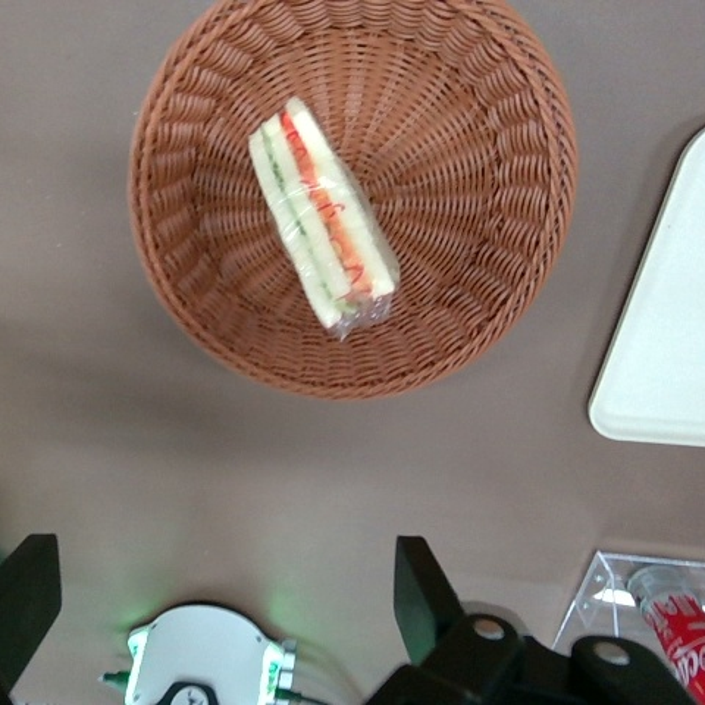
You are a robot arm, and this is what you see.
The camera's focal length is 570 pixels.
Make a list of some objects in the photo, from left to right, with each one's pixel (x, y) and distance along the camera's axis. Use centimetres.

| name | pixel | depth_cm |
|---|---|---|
| wrapped sandwich | [347, 270] | 33.4 |
| brown wicker basket | [454, 119] | 38.2 |

